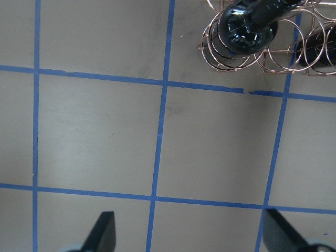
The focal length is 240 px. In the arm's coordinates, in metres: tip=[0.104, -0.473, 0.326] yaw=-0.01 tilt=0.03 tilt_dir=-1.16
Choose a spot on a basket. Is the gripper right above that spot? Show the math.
Basket: at (273, 60)
Where the gripper would land: (173, 135)
Offset right in the image ≈ 0.182 m
Offset up in the image ≈ 0.139 m
Image right, in the arm's axes = (cos(yaw), sin(yaw)) = (cos(-0.01), sin(-0.01)) = (1.000, -0.010)
Image up, in the arm's axes = (-sin(yaw), cos(yaw)) = (0.010, 1.000)
Move = offset right * image right + offset up * image up = 0.182 * (1.000, -0.010) + 0.139 * (0.010, 1.000) = (0.183, 0.137) m
Target = tip + move = (0.104, -0.473) + (0.183, 0.137) = (0.287, -0.336) m
Length of the move = sqrt(0.183^2 + 0.137^2) = 0.229 m
Lined up (within 0.02 m)? 0.229 >= 0.02, so no
